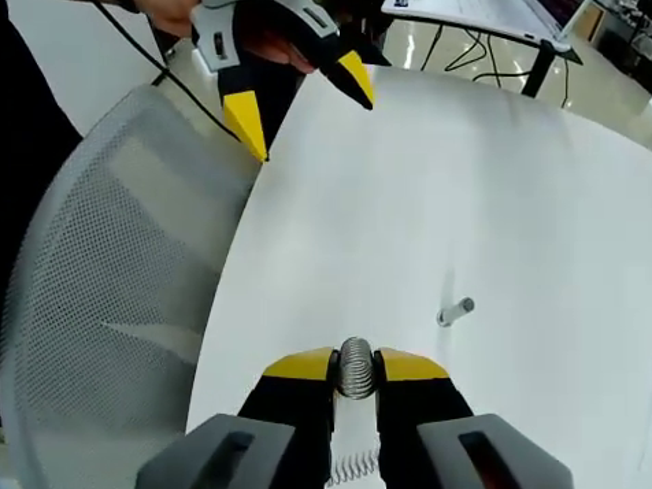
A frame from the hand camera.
Of the spring at (354, 367) and pixel (271, 217), the one in front from the camera's view is the spring at (354, 367).
The 3D distance between pixel (399, 171) and the spring at (354, 367) comes to 10 inches.
Taking depth into account, pixel (271, 217) and pixel (263, 447) are 10 inches apart.
Pixel (303, 240) appears at a camera distance of 11 inches.
